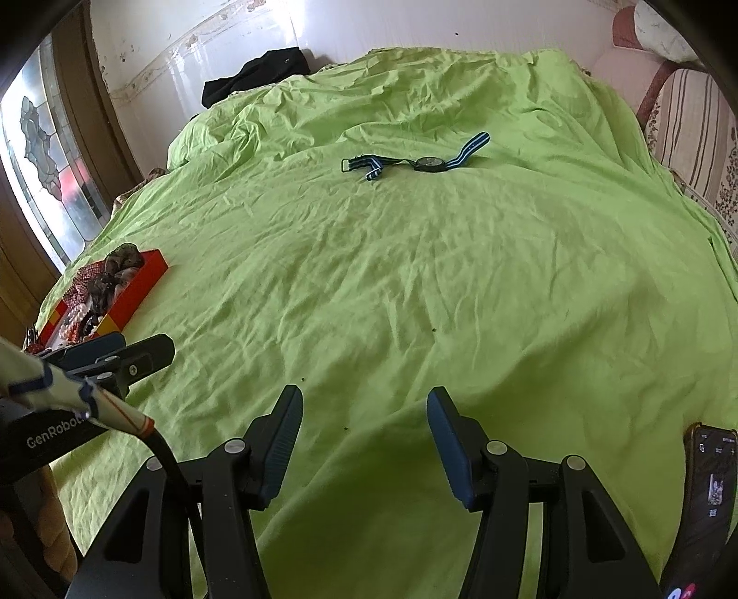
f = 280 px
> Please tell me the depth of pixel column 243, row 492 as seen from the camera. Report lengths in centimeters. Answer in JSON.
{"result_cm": 6.1}
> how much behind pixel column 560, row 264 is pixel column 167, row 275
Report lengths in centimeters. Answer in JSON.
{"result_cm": 10.4}
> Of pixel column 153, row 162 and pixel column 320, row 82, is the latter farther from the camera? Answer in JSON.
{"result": false}
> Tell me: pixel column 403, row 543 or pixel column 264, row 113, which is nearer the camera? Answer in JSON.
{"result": "pixel column 403, row 543"}
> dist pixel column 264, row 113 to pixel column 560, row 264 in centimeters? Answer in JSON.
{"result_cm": 58.8}
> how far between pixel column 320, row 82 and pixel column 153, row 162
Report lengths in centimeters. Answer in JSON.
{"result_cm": 107.6}
